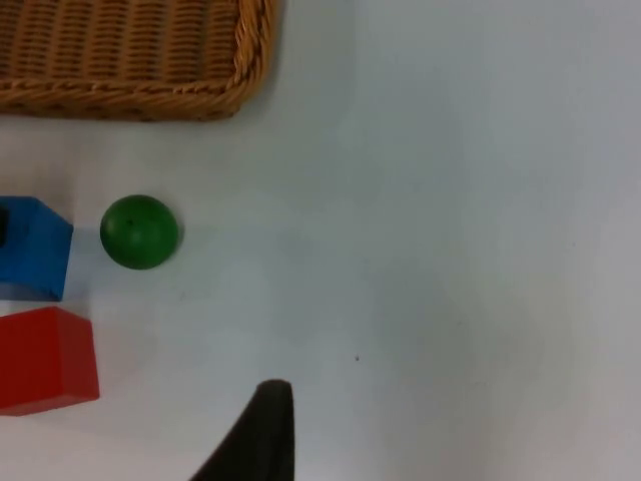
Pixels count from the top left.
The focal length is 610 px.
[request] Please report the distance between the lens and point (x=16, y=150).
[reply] Seen from the camera, point (x=16, y=150) lies at a depth of 41.1 cm.
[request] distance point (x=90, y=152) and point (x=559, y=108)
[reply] Straight-line distance, point (x=90, y=152) to point (x=559, y=108): 31.1 cm.
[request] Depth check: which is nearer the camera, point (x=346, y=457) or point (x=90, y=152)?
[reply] Between point (x=346, y=457) and point (x=90, y=152), the one that comes first in depth is point (x=346, y=457).
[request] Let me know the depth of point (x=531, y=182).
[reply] The camera is separated from point (x=531, y=182) by 39.0 cm.
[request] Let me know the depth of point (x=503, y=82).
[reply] The image puts point (x=503, y=82) at a depth of 41.2 cm.
